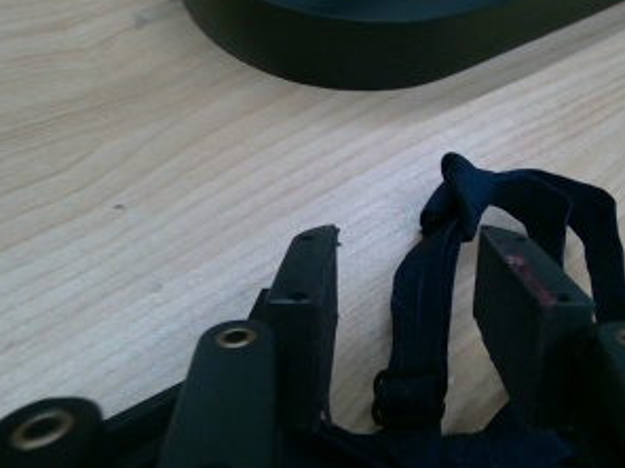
<question>Camera-to-dark blue strap @ (423, 310) range?</question>
<answer>It's about 10.3 cm away.</answer>
<question>Camera-to-spot at pixel (564, 98) range?</question>
<answer>It's about 17.2 cm away.</answer>
<question>Camera-to-spot at pixel (226, 144) range?</question>
<answer>It's about 16.0 cm away.</answer>
<question>Camera-to-spot at pixel (554, 340) range?</question>
<answer>It's about 6.8 cm away.</answer>
<question>Camera-to-spot at pixel (307, 334) range?</question>
<answer>It's about 7.5 cm away.</answer>
<question>Camera-to-spot at pixel (45, 148) range?</question>
<answer>It's about 16.0 cm away.</answer>
<question>distance from the dark blue strap @ (423, 310) to the spot at pixel (131, 462)?</question>
<answer>Close to 6.4 cm.</answer>
